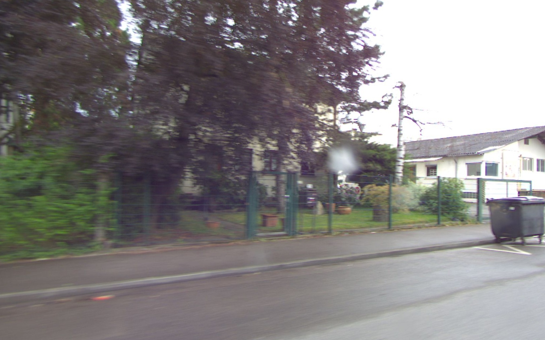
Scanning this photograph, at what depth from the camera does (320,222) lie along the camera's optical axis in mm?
10848

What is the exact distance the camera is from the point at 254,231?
8.87m

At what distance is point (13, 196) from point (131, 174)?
7.16 feet

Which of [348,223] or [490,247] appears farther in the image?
[348,223]

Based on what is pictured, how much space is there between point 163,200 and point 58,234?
110 inches

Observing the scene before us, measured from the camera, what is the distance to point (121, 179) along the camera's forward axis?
7855mm

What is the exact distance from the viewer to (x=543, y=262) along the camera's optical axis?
680 cm

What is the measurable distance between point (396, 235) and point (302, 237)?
2.74 metres

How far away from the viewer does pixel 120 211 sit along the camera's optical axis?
7858mm

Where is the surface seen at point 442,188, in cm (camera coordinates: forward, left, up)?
(1437, -701, -74)

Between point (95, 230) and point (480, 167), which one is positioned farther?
point (480, 167)

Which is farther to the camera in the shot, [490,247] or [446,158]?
[446,158]

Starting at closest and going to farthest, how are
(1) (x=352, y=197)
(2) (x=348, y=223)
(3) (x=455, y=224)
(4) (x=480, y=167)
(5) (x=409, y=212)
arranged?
(2) (x=348, y=223) → (3) (x=455, y=224) → (5) (x=409, y=212) → (1) (x=352, y=197) → (4) (x=480, y=167)

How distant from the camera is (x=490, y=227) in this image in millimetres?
10313

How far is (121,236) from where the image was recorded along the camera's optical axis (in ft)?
25.6

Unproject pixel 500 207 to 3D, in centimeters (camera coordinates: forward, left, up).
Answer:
(993, -652, -104)

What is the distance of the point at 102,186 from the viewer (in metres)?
6.97

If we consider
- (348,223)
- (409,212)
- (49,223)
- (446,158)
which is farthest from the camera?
(446,158)

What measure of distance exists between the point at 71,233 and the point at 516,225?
11.3 m

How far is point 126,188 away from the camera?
26.1 feet

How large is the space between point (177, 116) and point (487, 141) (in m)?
29.7

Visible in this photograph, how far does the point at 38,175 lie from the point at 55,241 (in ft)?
5.94

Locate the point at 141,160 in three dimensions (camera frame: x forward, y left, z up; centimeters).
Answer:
(764, 287, 21)
